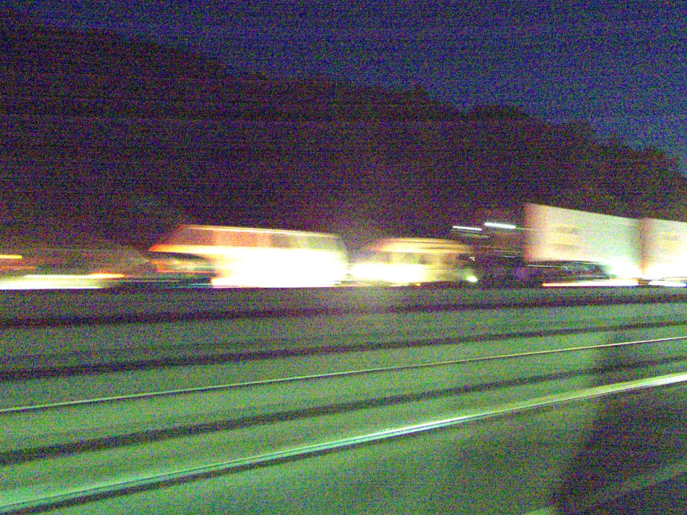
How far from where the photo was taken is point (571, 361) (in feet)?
11.6

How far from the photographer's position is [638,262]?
25038 mm

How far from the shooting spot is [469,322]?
9.95 ft

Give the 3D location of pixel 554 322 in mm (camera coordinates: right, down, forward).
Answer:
(1529, 453, 3438)

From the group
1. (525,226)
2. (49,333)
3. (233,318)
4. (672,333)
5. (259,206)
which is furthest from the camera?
(259,206)

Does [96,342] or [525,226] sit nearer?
[96,342]

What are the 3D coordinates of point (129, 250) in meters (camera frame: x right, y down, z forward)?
(-7.17, -0.23, 16.58)

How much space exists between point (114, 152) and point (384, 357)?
223 ft

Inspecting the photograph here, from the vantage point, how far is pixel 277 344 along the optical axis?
2.48 meters

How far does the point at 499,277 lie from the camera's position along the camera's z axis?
837 centimetres

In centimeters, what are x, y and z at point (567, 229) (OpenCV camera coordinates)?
(997, -121, 2104)

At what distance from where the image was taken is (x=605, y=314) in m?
3.69

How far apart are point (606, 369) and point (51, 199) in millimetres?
80056

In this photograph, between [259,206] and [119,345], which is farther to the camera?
[259,206]

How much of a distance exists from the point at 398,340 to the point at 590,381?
5.97 feet

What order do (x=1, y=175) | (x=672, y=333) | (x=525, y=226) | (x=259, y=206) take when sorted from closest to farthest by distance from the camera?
(x=672, y=333) < (x=525, y=226) < (x=1, y=175) < (x=259, y=206)

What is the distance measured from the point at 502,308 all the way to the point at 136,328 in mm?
2347

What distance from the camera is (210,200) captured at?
233 feet

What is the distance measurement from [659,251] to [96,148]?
65.9 meters

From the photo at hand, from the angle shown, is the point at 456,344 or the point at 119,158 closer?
the point at 456,344

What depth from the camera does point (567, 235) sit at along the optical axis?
20.9 metres

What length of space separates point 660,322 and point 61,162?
260 feet

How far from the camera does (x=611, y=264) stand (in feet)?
74.4
